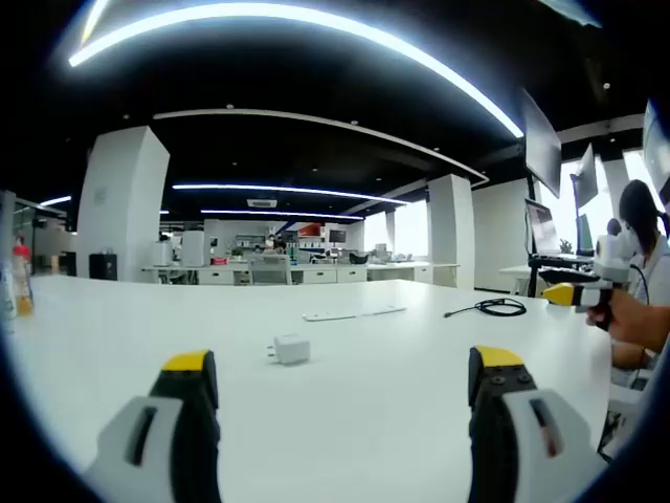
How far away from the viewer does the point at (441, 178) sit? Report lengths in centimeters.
Around 455.7 centimeters.
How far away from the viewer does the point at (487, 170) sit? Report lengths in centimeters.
Around 392.7 centimeters.
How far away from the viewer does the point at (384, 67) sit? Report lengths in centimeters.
Around 172.9 centimeters.
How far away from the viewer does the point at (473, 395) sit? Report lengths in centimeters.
Around 6.9 centimeters.
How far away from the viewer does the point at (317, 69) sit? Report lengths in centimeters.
Around 177.2 centimeters.
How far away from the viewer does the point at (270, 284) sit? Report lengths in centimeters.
Around 215.8 centimeters.
